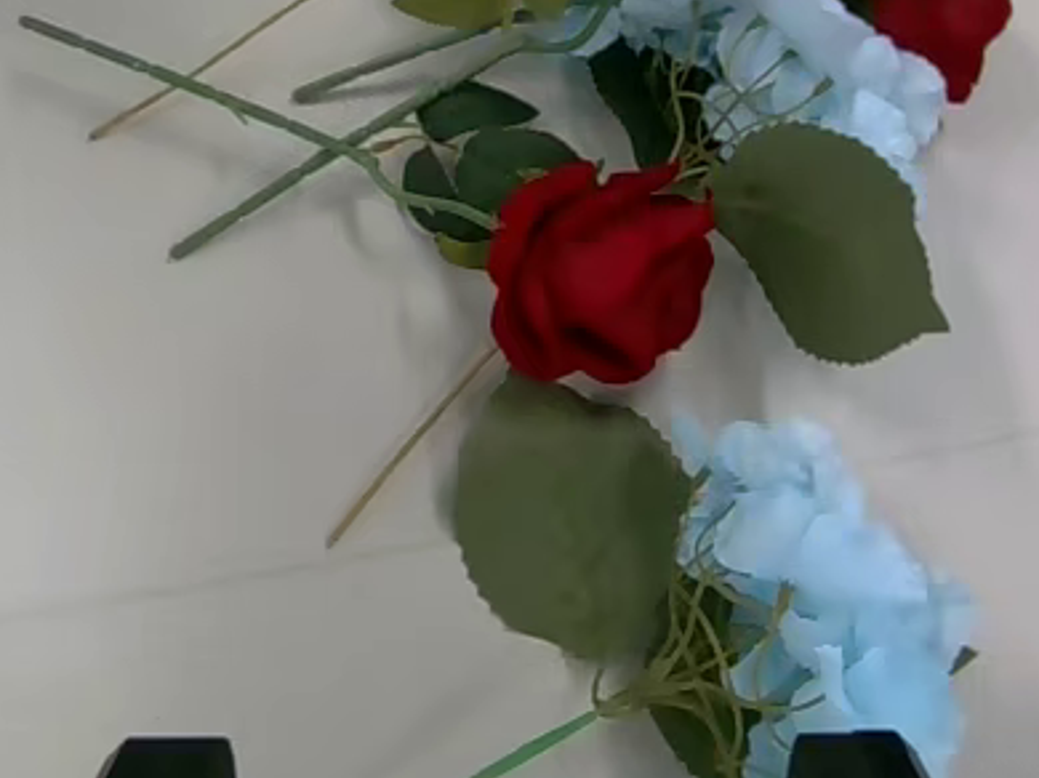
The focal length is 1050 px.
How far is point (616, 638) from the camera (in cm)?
36.3
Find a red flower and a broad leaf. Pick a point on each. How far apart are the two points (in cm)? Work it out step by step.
Red flower: pixel (627, 275), depth ≈ 35.1 cm
Broad leaf: pixel (560, 518), depth ≈ 37.7 cm
Offset in the image plane ≈ 9.0 cm
Depth offset = 37.7 - 35.1 = 2.6 cm
Straight-line distance = √(offset in the image plane² + depth offset²) = √(9.0² + 2.6²) = 9.4 cm
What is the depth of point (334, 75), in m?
0.476
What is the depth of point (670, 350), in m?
0.378
